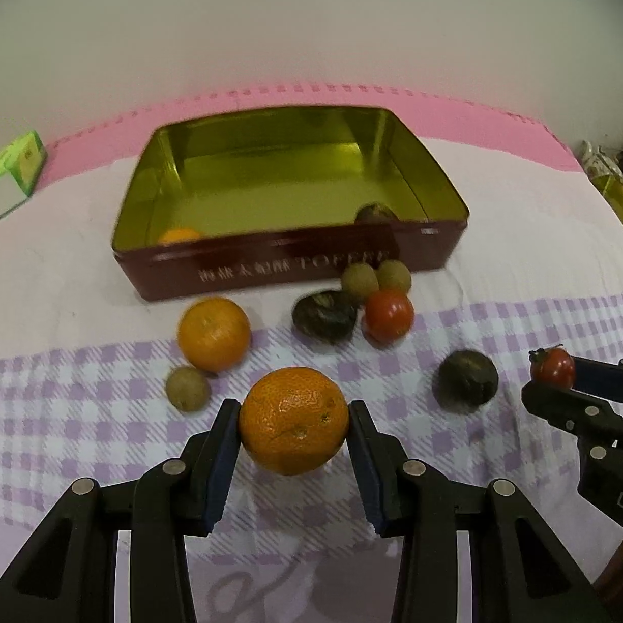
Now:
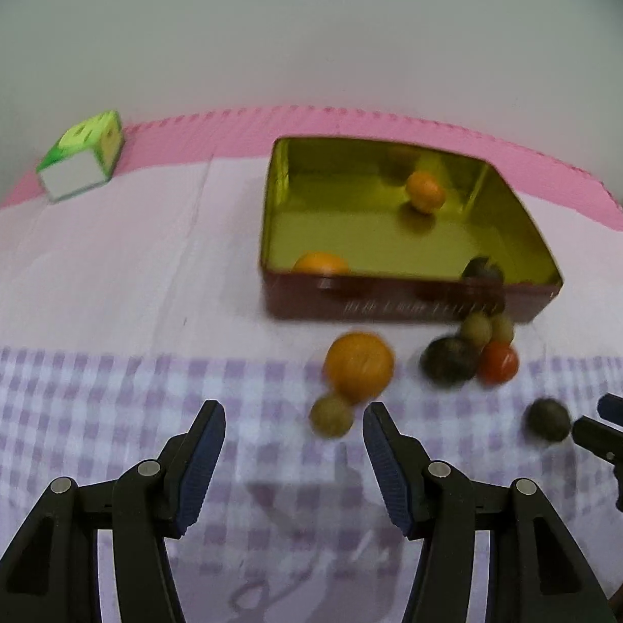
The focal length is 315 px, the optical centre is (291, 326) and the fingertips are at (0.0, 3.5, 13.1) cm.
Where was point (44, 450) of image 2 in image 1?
out of view
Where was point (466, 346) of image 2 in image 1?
[337, 299]
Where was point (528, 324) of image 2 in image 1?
[439, 270]
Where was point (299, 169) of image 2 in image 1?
[186, 153]
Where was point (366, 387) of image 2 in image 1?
[217, 355]
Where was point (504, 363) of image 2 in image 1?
[392, 314]
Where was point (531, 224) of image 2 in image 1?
[434, 161]
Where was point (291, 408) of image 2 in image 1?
[155, 385]
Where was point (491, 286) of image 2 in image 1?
[375, 232]
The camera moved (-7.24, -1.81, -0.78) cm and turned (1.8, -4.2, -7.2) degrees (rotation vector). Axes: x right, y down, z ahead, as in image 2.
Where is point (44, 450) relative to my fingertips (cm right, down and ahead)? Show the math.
Match in image 1: out of view, so can't triangulate
Depth ≈ 16.6 cm
Right of the camera ≈ -18.4 cm
Down from the camera ≈ 9.2 cm
From the fingertips = (right, down, depth) - fingertips = (-18.4, 9.2, 16.6) - (0.0, 3.5, 13.1) = (-18.4, 5.7, 3.5) cm
Would closing now pinch that exact spot? no
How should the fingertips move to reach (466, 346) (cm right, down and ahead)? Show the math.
Match in image 1: (337, 299)
Lens distortion: too large to triangulate
Depth ≈ 18.0 cm
Right of the camera ≈ 11.3 cm
Down from the camera ≈ 1.3 cm
From the fingertips = (right, down, depth) - fingertips = (11.3, 1.3, 18.0) - (0.0, 3.5, 13.1) = (11.3, -2.2, 4.9) cm
Would closing now pinch that exact spot? no
